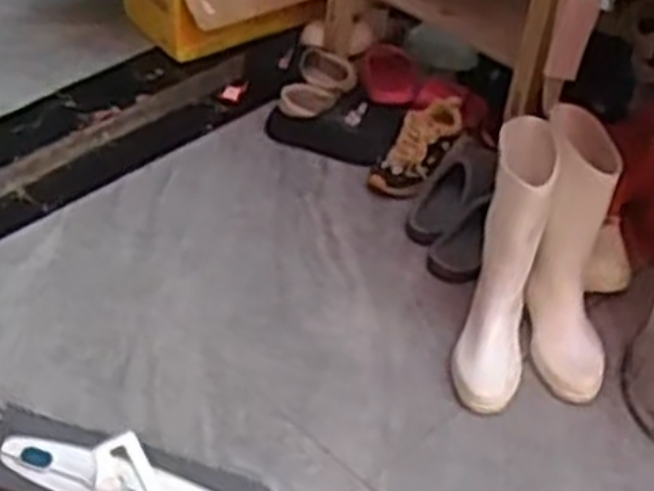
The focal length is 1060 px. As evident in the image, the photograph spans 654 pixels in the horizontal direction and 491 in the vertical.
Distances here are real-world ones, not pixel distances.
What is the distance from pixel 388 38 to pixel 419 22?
80mm

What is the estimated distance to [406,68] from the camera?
233.0 centimetres

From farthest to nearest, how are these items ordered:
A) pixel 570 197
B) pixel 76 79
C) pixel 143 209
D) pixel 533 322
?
pixel 76 79 → pixel 143 209 → pixel 533 322 → pixel 570 197

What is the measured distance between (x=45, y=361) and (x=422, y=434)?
59.4 cm

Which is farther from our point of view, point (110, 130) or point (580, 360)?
point (110, 130)

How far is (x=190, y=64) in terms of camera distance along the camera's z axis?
7.345 feet

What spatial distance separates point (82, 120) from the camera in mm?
2102

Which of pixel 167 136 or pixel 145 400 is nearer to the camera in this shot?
pixel 145 400

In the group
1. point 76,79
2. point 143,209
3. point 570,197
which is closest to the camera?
point 570,197

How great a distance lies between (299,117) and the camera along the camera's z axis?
211.2 cm

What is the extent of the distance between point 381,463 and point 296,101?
85.6 cm

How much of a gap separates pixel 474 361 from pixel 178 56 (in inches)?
39.96

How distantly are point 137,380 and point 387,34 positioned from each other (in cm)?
105.1

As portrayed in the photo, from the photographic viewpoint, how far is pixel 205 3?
210.7 cm

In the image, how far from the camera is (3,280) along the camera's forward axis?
1.739 metres

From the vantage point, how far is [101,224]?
1.872m

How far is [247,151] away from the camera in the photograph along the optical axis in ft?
6.916

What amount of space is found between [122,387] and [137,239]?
35.2 cm

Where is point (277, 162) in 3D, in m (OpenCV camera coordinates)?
(-0.098, -0.164, 2.083)

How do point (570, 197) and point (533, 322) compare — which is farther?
point (533, 322)

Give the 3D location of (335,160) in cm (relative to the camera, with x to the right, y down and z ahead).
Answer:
(1.5, -16.4, 207.1)

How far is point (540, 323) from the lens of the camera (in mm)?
1690

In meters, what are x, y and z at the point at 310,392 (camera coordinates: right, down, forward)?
(-0.027, 0.226, 1.633)
